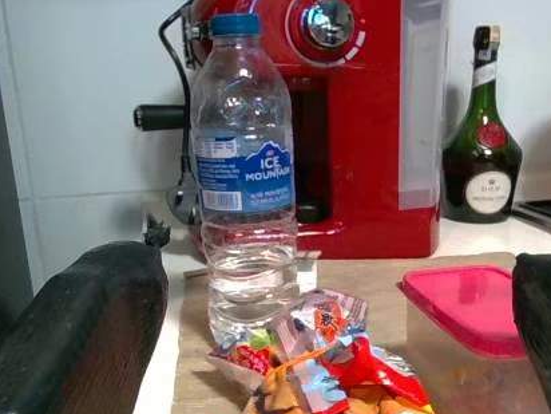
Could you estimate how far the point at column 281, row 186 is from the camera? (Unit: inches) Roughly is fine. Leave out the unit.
13
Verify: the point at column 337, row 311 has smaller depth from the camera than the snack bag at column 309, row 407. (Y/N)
N
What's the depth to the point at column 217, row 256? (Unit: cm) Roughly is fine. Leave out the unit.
34
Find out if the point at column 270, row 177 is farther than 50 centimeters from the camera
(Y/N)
N
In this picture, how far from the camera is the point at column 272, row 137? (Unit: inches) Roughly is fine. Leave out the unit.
13
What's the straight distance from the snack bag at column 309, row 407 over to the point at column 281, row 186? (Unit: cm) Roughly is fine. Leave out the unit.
14
